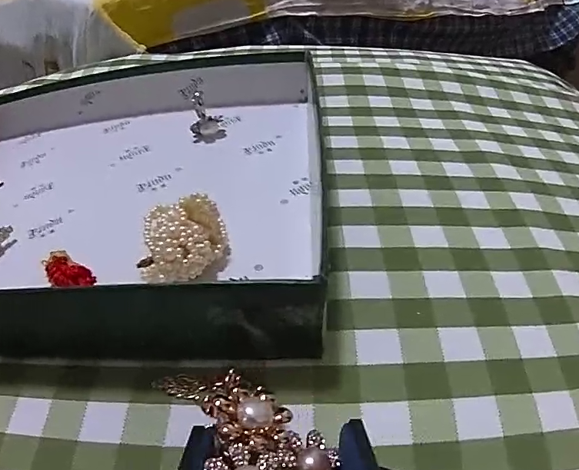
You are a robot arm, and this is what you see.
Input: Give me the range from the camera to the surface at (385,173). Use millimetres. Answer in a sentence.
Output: Its depth is about 235 millimetres.
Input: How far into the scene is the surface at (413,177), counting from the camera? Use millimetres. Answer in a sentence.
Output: It's roughly 233 millimetres from the lens.
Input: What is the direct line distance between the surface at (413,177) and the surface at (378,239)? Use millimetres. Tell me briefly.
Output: About 57 millimetres, straight-line.
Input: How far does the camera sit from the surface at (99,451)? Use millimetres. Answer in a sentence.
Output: The camera is 121 millimetres from the surface at (99,451).
